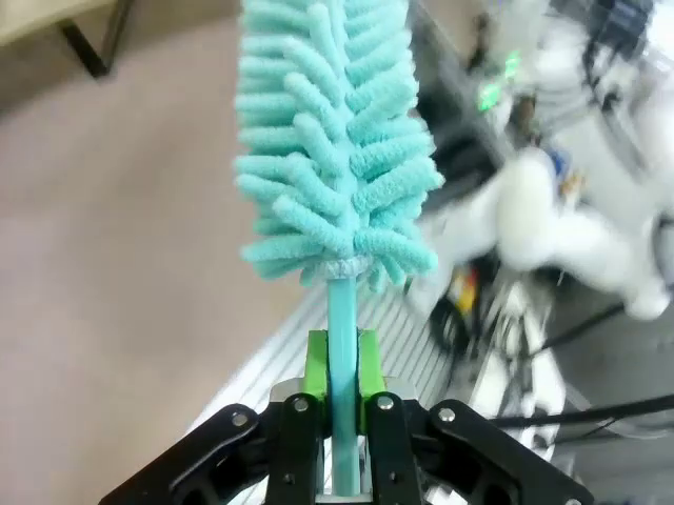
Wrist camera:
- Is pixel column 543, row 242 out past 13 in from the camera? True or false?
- True
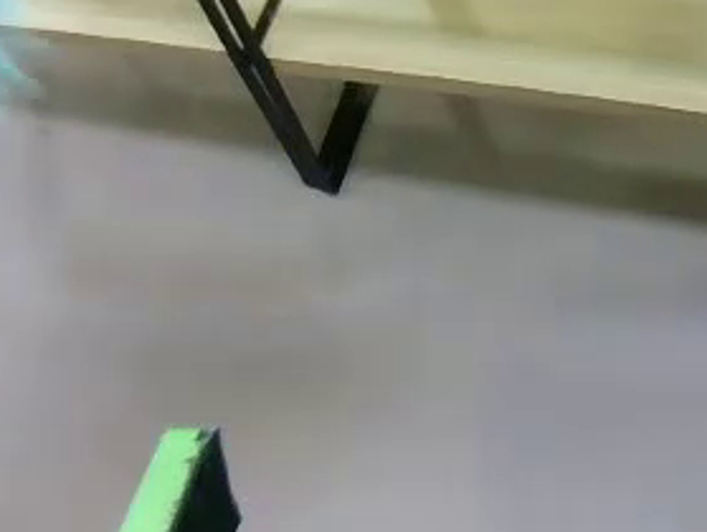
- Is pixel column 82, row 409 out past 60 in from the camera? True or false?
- False
